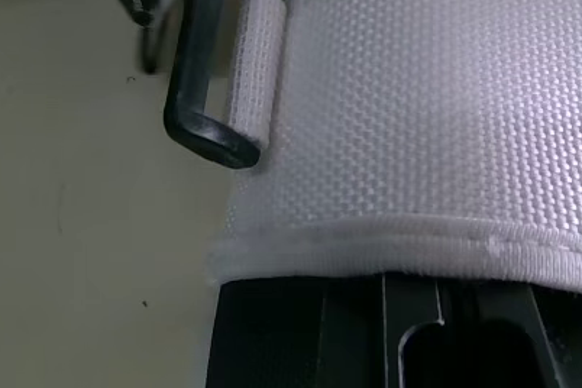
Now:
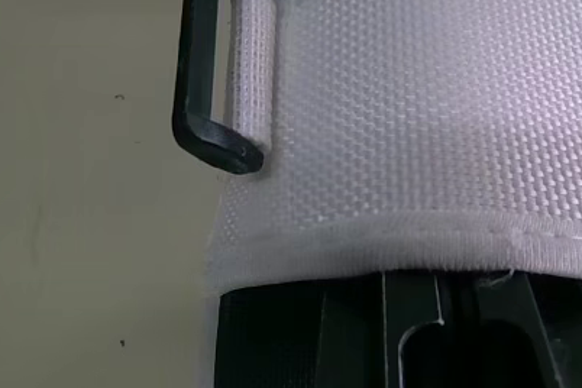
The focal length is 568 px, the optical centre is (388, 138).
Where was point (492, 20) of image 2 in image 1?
moved
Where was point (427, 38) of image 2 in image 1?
moved
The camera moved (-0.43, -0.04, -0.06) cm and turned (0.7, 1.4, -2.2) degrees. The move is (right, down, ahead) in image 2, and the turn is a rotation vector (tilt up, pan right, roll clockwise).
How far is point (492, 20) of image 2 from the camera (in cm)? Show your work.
In image 1: it moved, so can't triangulate
Estimated depth: about 7.7 cm
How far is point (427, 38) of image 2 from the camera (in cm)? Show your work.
In image 1: it moved, so can't triangulate
Estimated depth: about 7.4 cm
